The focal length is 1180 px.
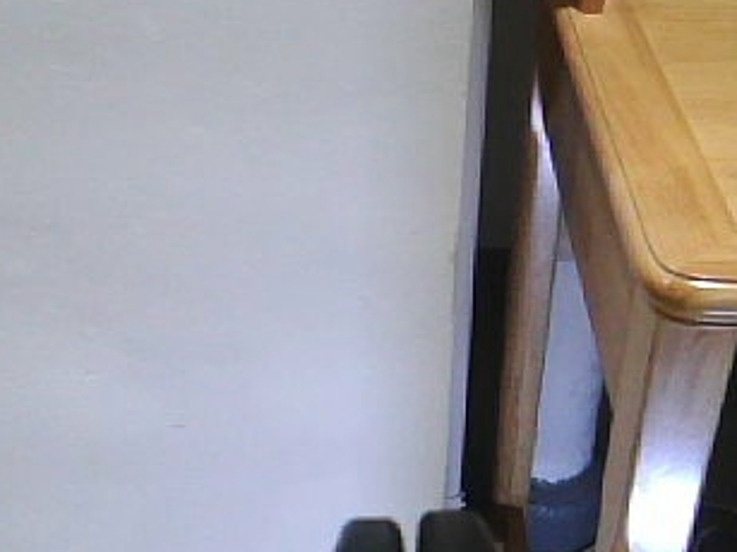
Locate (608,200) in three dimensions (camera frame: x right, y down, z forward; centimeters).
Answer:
(11.8, -3.7, 58.2)

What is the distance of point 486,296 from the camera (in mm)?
1142

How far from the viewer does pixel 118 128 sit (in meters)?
0.779

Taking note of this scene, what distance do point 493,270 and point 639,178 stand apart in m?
0.561

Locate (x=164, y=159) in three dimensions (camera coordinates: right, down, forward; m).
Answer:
(-0.134, -0.077, 0.792)

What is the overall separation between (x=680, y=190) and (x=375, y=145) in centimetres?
27.4

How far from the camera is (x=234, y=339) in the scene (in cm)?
87.4

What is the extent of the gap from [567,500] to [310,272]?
60.4 centimetres

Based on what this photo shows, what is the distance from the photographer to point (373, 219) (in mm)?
815

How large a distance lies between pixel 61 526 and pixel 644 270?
2.084 feet

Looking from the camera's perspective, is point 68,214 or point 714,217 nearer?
point 714,217

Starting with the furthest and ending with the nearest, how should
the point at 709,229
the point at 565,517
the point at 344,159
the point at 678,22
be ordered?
the point at 565,517, the point at 344,159, the point at 678,22, the point at 709,229

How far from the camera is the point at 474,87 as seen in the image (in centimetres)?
76.4

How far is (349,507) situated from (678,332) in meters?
0.498

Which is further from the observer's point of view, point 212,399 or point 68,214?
point 212,399

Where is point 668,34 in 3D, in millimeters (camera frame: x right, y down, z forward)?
(180, -144, 710)

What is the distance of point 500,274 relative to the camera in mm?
1124

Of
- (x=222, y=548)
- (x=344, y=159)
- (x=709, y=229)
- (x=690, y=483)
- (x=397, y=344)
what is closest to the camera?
(x=709, y=229)

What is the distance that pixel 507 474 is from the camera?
1236mm

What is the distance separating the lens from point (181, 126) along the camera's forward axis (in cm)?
77.8

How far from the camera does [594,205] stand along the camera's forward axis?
2.048 ft
